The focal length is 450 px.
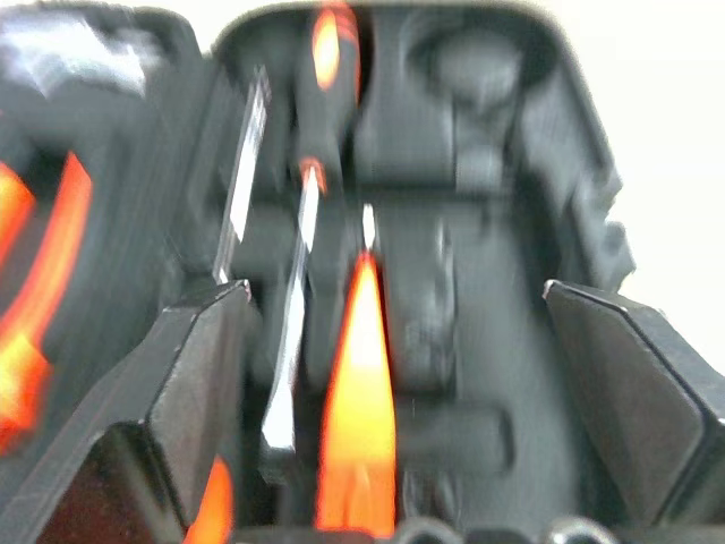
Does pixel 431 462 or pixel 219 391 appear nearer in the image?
pixel 219 391

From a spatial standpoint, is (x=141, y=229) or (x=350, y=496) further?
(x=141, y=229)

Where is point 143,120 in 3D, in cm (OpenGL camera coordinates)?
(-8.5, 6.0, -17.3)

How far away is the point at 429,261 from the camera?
14.7 centimetres

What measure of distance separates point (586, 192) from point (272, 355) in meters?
0.115

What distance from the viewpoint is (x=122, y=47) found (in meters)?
0.195

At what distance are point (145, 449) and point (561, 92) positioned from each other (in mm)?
180

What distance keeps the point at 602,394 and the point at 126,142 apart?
0.573ft

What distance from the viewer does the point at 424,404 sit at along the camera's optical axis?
12.7cm

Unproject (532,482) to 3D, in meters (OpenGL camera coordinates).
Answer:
(0.046, -0.055, -0.117)

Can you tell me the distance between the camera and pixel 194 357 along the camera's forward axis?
71 mm

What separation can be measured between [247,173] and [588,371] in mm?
131

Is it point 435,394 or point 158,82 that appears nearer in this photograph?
point 435,394

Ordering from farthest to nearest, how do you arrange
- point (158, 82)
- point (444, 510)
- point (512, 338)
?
point (158, 82) > point (512, 338) > point (444, 510)

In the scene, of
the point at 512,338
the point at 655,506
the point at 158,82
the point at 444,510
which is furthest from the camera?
the point at 158,82

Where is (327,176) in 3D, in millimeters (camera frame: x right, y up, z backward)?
(-12, 36, -165)

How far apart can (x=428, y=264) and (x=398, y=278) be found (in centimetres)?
1.1

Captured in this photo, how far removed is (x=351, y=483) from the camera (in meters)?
0.115

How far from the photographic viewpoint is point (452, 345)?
0.135m

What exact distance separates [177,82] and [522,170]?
143 mm

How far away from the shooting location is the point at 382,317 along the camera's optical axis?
0.458 ft

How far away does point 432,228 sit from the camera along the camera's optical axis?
0.510ft

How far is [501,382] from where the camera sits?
0.130 m
